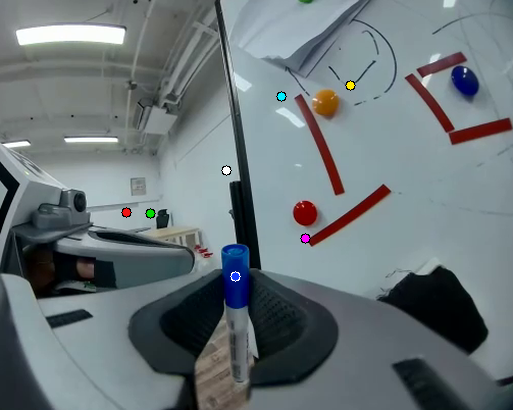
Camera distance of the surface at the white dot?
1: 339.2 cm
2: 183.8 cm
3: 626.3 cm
2

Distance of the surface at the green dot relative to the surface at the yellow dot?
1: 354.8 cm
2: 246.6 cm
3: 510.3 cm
3

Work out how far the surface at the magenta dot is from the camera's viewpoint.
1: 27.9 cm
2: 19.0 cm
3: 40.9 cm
2

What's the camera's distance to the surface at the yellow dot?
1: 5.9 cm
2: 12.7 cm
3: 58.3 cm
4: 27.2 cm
2

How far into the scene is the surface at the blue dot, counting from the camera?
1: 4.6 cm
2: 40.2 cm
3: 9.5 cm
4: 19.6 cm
3

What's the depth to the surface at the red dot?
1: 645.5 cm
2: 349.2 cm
2

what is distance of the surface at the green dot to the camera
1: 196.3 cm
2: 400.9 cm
2

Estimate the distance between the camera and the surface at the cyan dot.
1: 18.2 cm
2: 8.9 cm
1

